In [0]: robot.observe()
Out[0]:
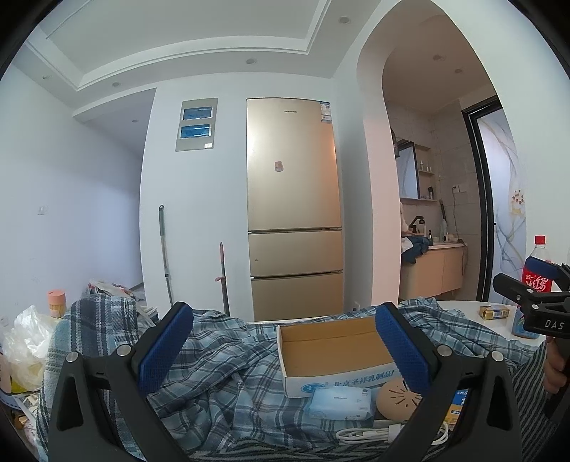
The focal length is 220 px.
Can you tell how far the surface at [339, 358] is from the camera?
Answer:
0.34 m
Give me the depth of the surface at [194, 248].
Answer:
1.59 m
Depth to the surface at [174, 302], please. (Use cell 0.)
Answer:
1.57 m
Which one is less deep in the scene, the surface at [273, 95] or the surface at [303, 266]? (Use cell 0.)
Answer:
The surface at [303, 266]
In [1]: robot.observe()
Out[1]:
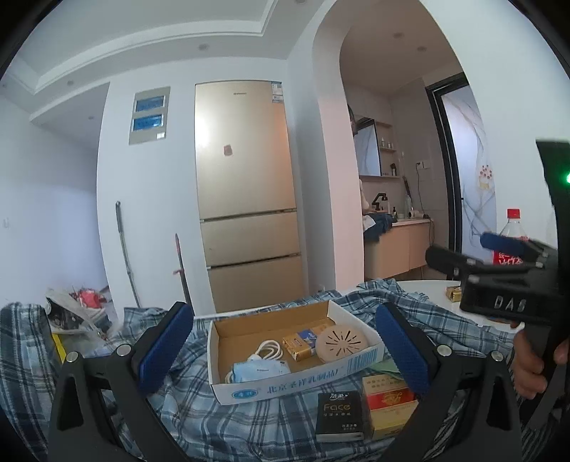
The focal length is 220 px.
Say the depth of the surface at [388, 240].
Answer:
1.48 m
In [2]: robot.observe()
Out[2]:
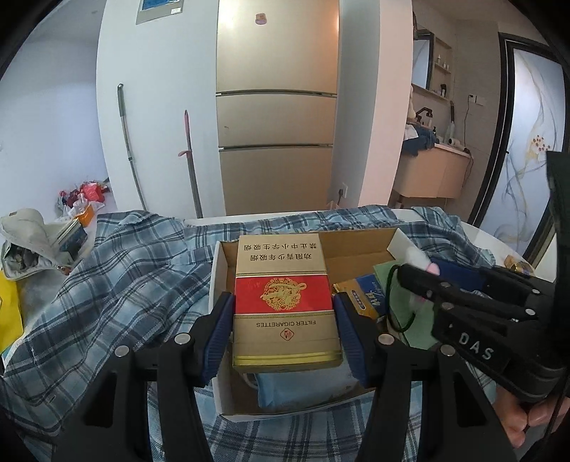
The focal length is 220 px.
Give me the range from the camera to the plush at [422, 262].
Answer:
0.14 m
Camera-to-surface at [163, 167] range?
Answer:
1.28 m
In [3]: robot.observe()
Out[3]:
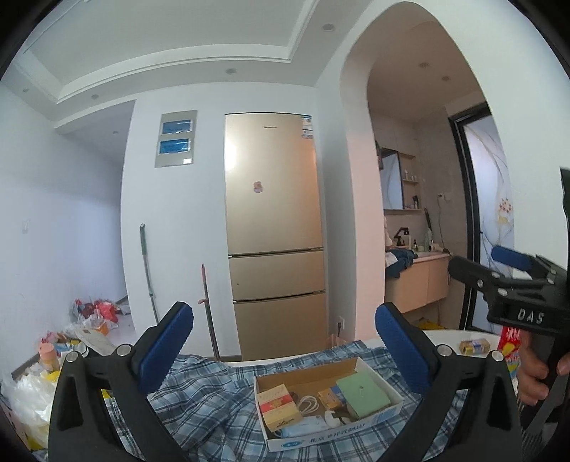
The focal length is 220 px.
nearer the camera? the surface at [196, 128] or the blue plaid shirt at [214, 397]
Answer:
The blue plaid shirt at [214, 397]
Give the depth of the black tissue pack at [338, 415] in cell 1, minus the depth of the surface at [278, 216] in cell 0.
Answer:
-1.00 m
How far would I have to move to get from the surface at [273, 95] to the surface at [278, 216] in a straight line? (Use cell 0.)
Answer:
1.26 m
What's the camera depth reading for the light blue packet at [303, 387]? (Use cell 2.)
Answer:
0.12 m
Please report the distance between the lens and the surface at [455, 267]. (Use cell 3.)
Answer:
0.14 m
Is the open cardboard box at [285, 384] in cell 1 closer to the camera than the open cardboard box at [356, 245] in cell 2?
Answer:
Yes
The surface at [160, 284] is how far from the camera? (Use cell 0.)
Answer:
1.55 m
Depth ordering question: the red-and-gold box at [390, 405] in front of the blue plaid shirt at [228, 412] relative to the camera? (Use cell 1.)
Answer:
Yes
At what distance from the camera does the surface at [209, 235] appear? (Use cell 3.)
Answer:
1.57 m
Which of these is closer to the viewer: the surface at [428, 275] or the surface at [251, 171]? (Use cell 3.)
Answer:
The surface at [251, 171]
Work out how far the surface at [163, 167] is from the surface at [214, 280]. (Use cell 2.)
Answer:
1.44 m
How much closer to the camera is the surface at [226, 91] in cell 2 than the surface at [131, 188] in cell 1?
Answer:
0.62 m
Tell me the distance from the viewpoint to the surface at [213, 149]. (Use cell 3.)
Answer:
1.56 m
